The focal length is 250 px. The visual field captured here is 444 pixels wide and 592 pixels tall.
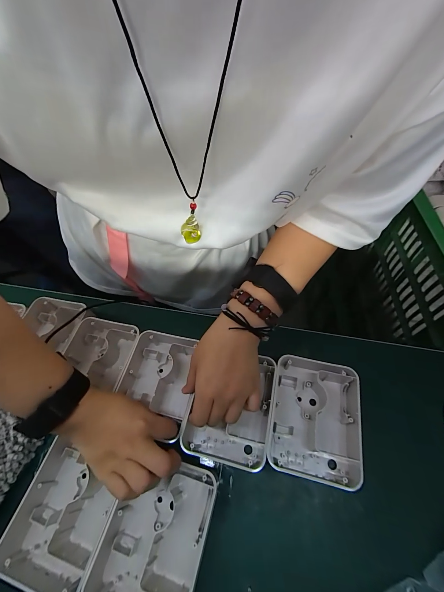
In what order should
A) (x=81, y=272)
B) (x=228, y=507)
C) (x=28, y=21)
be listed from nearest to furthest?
1. (x=28, y=21)
2. (x=228, y=507)
3. (x=81, y=272)

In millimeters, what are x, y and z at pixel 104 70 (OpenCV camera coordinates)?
(-64, -122, 135)

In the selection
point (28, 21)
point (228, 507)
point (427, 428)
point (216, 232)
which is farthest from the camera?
point (427, 428)

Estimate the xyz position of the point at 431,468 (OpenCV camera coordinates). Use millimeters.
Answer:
(254, 209, 302)

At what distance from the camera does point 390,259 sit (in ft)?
1.721

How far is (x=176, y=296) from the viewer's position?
42.5cm

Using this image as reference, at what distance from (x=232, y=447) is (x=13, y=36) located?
1.251 feet

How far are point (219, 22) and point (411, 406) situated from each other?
1.472ft

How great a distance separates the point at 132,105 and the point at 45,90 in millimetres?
45

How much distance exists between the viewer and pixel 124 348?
1.278ft

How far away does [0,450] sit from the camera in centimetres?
28.9

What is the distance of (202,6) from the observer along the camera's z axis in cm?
11.9

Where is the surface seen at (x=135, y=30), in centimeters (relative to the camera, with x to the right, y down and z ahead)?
(-4.4, -13.5, 12.7)

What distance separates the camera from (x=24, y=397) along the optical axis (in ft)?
0.732

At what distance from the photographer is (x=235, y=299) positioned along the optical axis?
278mm

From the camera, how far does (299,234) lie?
26.3 cm

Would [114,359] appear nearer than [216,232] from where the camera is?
No

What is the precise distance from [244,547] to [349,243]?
13.62 inches

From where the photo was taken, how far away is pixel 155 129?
0.161 metres

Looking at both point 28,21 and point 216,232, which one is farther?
point 216,232

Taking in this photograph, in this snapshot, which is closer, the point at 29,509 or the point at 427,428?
the point at 29,509

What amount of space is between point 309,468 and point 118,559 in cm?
22.4
